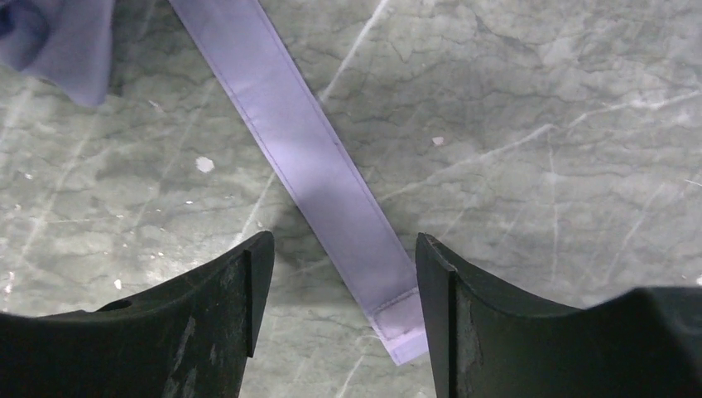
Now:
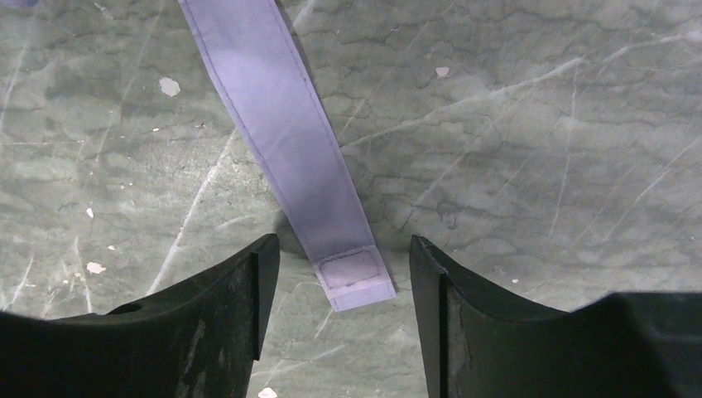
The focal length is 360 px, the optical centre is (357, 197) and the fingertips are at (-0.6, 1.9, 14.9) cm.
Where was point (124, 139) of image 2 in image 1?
[160, 212]
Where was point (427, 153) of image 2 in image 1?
[432, 211]
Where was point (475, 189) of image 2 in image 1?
[478, 241]
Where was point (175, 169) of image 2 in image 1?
[204, 237]
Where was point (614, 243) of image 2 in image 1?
[613, 286]
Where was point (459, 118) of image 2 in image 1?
[456, 178]
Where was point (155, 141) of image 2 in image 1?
[187, 212]
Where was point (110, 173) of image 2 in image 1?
[143, 244]
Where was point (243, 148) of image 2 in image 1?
[267, 215]
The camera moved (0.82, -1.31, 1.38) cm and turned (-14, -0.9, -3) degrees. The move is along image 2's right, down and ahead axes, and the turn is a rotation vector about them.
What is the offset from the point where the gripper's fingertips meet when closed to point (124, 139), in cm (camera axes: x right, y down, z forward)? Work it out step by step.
Match in image 1: (160, 212)
Lens distortion: small
Corrected for the turn = (160, 212) rotated by (14, 0.9, 3) degrees = (165, 113)
Shift in x = 165 − 124 = 41 px
Pixels from centre = 165 − 357 = -192 px
Depth = (focal length × move right − pixels from centre × move ahead) / shift = (360 × 0.82 − (-192) × 1.38) / 41 = (295.2 − (-264.96)) / 41 = 560.16 / 41 = 13.7 cm
Right of the camera = (x − centre x) × depth / focal length = (124 − 357) × 13.7 / 360 = -8.9 cm
Down from the camera = (y − centre y) × depth / focal length = (139 − 197) × 13.7 / 360 = -2.2 cm
From the fingertips = (right, down, depth) − fingertips = (-8.9, -2.2, 13.7) − (-0.6, 1.9, 14.9) = (-8.3, -4.1, -1.2) cm
Between the fingers? no
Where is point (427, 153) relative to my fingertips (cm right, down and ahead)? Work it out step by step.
Match in image 1: (432, 211)
Lens distortion: small
Corrected for the turn = (432, 211) rotated by (14, 0.9, 3) degrees = (441, 126)
Shift in y = 126 − 153 = -27 px
Pixels from centre = 126 − 197 = -71 px
Depth = (focal length × move down − pixels from centre × move ahead) / shift = (360 × (-1.31) − (-71) × 1.38) / (-27) = (-471.6 − (-97.98)) / (-27) = -373.62 / (-27) = 13.8 cm
Right of the camera = (x − centre x) × depth / focal length = (427 − 357) × 13.8 / 360 = 2.7 cm
Down from the camera = (y − centre y) × depth / focal length = (153 − 197) × 13.8 / 360 = -1.7 cm
From the fingertips = (right, down, depth) − fingertips = (2.7, -1.7, 13.8) − (-0.6, 1.9, 14.9) = (3.3, -3.6, -1.1) cm
Between the fingers? no
